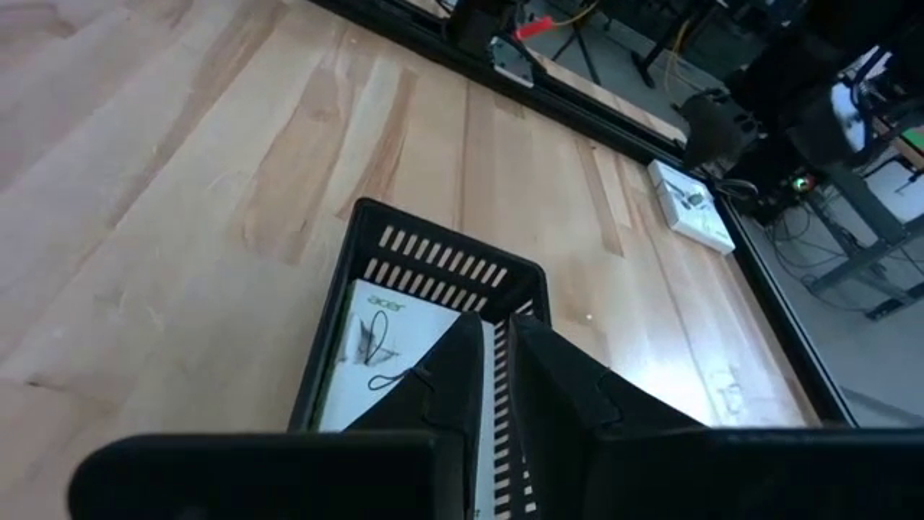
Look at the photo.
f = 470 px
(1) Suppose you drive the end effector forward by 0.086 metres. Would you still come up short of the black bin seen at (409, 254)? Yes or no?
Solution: Yes.
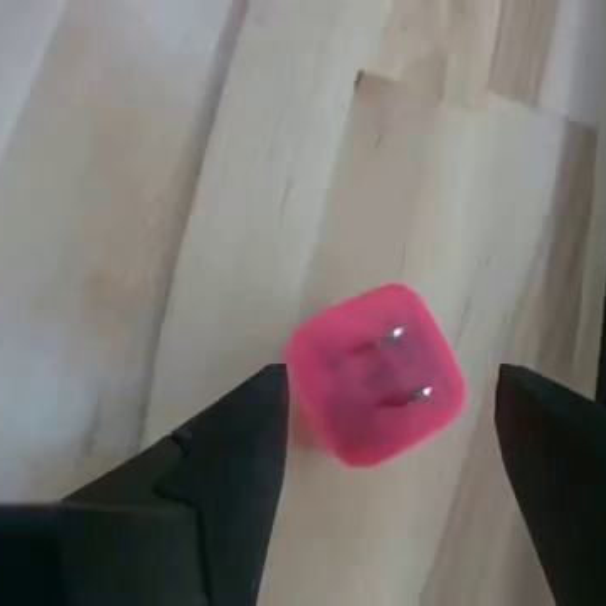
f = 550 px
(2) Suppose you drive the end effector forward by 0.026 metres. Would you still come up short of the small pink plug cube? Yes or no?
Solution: No.
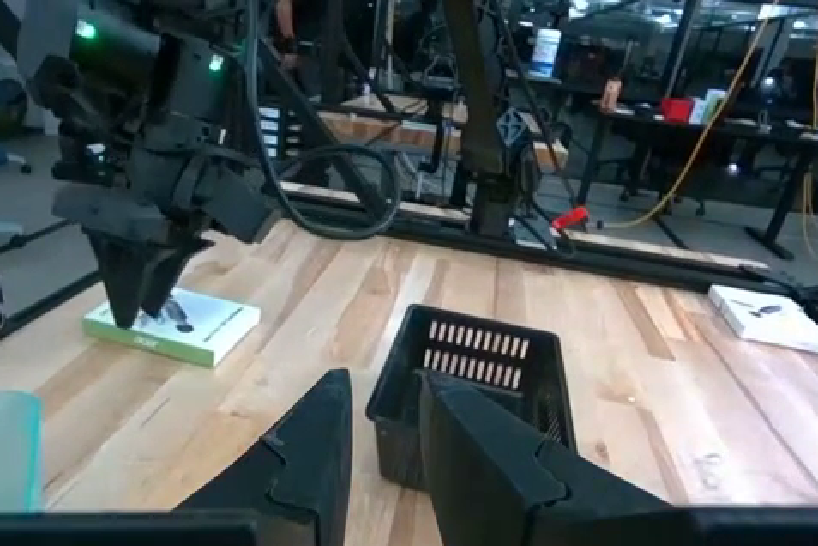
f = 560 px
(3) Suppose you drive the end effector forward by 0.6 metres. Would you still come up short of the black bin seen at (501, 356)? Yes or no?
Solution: No.
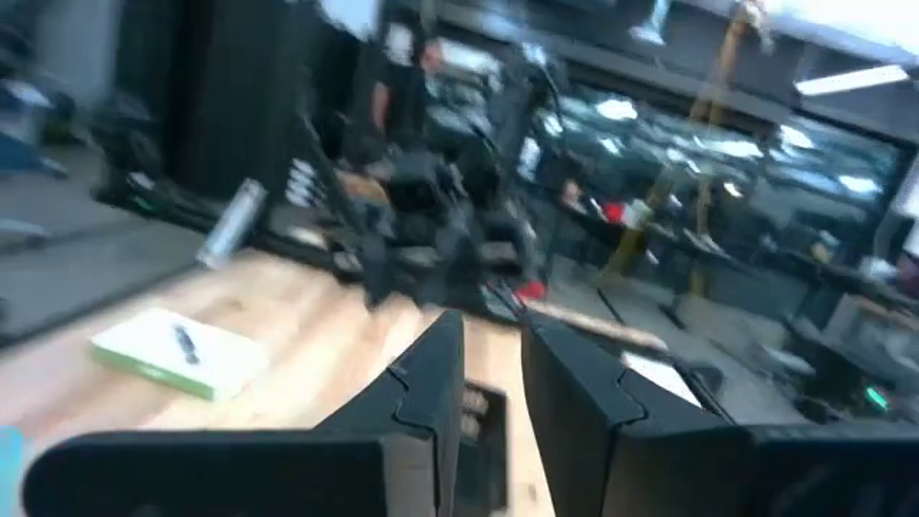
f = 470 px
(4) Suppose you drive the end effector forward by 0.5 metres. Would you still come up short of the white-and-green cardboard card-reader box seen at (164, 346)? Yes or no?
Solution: No.
